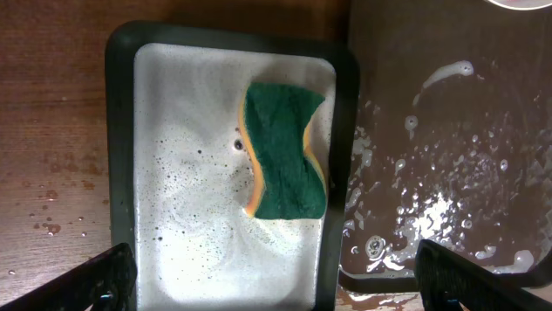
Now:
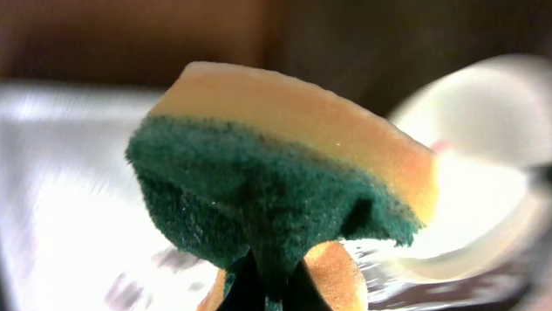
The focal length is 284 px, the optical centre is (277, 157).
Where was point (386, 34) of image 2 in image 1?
[409, 44]
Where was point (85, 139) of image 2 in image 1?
[203, 111]
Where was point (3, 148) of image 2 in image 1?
[150, 116]
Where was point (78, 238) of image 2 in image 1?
[187, 188]
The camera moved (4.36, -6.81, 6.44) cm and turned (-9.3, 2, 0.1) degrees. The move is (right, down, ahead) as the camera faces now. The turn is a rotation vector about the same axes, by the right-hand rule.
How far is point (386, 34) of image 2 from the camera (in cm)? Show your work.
Same point in image 1: (409, 44)
Lens distortion: small
With the camera's turn undone = (409, 44) rotated by (9.3, -2, -0.1) degrees = (407, -11)
Disparity in y = -11 - 34 = -45 px
Pixels from centre = -11 - 157 = -168 px
Depth = (focal length * move down - pixels from centre * move ahead) / disparity = (284 * (-6.81) - (-168) * 6.44) / (-45) = (-1934.04 - (-1081.92)) / (-45) = -852.12 / (-45) = 18.9 cm
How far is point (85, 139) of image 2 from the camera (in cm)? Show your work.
Same point in image 1: (203, 111)
Lens distortion: small
With the camera's turn undone = (203, 111) rotated by (9.3, -2, -0.1) degrees = (189, 61)
Disparity in x = 189 - 85 = 104 px
Pixels from centre = 189 - 277 = -88 px
Depth = (focal length * move right - pixels from centre * move ahead) / disparity = (284 * 4.36 - (-88) * 6.44) / 104 = (1238.24 - (-566.72)) / 104 = 1804.96 / 104 = 17.4 cm
